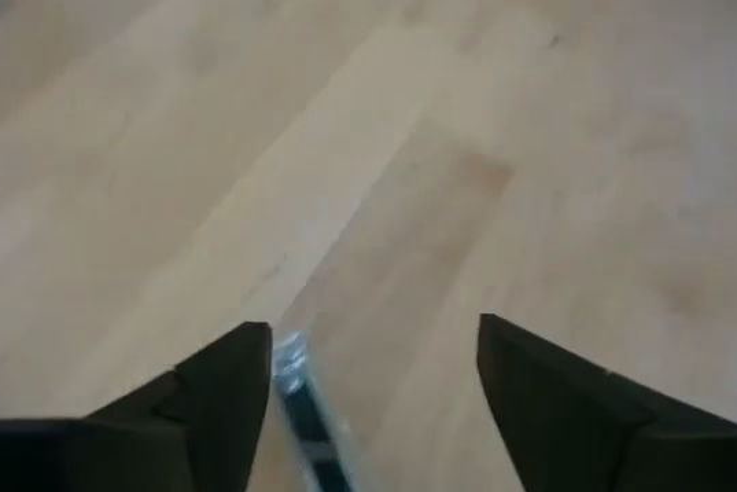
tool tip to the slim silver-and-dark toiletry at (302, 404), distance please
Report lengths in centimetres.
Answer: Looks like 6.1 centimetres.
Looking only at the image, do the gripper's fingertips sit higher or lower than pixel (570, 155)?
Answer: The gripper's fingertips are lower in the image.
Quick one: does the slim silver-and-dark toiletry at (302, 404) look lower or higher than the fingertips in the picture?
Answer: In the picture, the slim silver-and-dark toiletry at (302, 404) appears lower than the fingertips.
